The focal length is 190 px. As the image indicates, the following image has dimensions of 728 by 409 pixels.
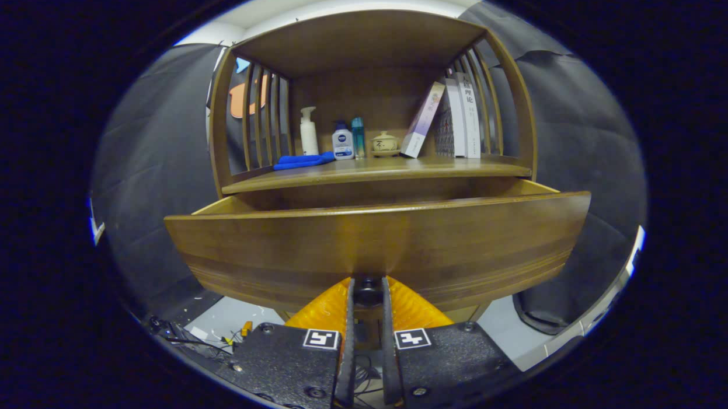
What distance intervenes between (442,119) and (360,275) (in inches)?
19.35

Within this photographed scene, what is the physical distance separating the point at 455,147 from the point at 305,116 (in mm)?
426

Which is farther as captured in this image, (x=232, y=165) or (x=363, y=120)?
(x=232, y=165)

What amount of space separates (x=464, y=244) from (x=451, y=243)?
0.01 meters

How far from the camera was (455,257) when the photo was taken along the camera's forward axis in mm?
130

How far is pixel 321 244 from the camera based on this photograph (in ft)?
0.43

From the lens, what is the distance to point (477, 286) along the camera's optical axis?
5.50 inches

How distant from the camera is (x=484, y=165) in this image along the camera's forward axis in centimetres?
26.7

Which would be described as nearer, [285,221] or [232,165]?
[285,221]

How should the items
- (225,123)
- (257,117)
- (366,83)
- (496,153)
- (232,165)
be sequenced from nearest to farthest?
(225,123) < (496,153) < (257,117) < (366,83) < (232,165)

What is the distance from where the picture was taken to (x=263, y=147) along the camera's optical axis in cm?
41.2

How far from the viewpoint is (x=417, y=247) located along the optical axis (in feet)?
0.42

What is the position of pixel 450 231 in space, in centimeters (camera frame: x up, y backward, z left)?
(-2.2, -12.3, -6.2)

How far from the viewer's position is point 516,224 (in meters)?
0.12

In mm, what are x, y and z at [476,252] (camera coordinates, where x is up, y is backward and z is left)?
(-45, -128, -90)

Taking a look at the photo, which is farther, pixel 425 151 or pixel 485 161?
pixel 425 151

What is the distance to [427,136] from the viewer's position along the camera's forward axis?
0.54m

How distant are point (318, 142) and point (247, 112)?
0.930 feet

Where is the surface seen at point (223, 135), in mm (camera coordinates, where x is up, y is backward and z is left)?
(149, -252, 264)

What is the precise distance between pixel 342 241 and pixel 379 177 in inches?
5.47

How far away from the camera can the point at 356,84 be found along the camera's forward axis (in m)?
0.49

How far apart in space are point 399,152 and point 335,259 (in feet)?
1.46

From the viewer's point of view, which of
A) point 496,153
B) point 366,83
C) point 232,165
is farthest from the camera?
point 232,165
